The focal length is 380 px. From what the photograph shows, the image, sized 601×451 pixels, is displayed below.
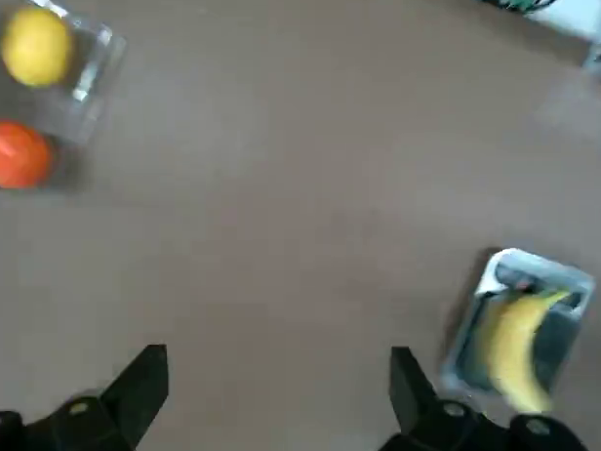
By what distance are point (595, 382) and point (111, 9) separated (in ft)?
2.787

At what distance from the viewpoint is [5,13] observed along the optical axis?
44.6cm

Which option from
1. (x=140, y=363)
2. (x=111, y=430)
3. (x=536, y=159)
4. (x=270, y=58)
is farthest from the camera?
(x=536, y=159)

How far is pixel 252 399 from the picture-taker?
1.811 feet

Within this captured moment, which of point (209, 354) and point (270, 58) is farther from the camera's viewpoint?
point (209, 354)

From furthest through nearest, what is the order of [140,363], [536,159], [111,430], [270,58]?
[536,159]
[270,58]
[140,363]
[111,430]

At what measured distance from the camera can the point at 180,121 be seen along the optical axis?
0.495 m

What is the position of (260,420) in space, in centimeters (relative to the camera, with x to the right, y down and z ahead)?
(-6.0, 28.9, 55.7)

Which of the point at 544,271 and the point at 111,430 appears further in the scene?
the point at 544,271

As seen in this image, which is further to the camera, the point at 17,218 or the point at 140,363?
the point at 17,218

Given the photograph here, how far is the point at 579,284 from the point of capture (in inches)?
20.34

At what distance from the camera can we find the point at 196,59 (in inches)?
19.11

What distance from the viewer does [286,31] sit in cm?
48.7

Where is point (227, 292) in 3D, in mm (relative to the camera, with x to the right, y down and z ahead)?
(-102, 94, 530)

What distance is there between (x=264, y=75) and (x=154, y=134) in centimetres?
16.3

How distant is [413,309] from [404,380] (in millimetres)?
455

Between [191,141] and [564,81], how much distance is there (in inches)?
20.02

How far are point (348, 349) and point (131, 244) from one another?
340 millimetres

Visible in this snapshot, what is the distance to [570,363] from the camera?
0.548 metres

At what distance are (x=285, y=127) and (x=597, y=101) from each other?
1.405ft

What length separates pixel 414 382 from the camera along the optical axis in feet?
0.367

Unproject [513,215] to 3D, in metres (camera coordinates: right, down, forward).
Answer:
(0.303, -0.015, 0.535)

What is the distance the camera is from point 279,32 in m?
0.487
